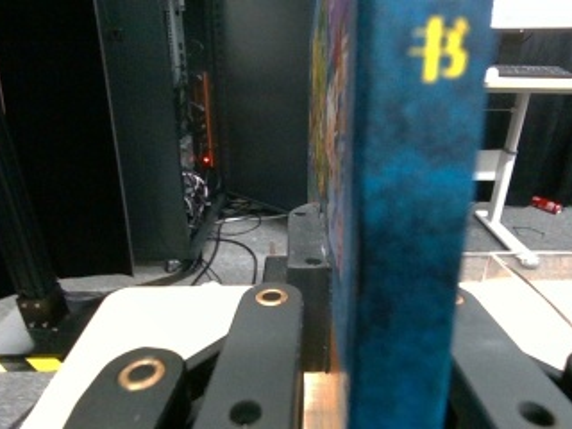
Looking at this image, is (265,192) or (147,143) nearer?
(147,143)

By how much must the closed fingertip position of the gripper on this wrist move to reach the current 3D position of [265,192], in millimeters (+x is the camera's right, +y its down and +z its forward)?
(-108, -113, 1725)

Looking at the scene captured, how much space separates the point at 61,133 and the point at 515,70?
1.54 meters

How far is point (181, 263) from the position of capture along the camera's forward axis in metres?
1.57

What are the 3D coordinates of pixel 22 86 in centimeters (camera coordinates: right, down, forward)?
(-69.8, -33.9, 104.4)

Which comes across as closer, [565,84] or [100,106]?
[100,106]

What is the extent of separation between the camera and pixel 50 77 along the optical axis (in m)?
1.04

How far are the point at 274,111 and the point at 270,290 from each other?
1.60 metres

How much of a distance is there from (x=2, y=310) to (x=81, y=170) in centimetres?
68.1

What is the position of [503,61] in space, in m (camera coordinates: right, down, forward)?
(1.004, -0.706, 1.752)

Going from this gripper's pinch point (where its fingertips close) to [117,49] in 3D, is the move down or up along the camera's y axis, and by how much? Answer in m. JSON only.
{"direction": "up", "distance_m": 0.510}

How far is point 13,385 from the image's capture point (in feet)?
3.67

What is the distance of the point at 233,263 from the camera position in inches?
65.78

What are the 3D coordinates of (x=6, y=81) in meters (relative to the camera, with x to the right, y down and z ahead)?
(-0.732, -0.349, 1.032)

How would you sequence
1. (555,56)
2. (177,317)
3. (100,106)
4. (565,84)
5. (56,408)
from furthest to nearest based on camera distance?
(555,56) → (565,84) → (100,106) → (177,317) → (56,408)

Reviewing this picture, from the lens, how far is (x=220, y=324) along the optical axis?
1.282 feet

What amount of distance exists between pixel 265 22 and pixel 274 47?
9.9 centimetres

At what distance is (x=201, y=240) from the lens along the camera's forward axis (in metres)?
1.64

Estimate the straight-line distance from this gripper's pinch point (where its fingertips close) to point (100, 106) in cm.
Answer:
115.6

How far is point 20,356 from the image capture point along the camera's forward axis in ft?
3.84

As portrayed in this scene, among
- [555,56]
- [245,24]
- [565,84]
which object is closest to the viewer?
[565,84]

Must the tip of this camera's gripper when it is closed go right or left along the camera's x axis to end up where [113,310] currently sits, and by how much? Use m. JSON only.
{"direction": "left", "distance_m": 0.195}

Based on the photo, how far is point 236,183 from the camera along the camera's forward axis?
6.421 ft

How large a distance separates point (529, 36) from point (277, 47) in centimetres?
118.0

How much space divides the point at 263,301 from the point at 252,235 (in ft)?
5.95

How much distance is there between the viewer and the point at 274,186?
5.845 ft

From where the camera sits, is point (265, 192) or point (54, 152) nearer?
point (54, 152)
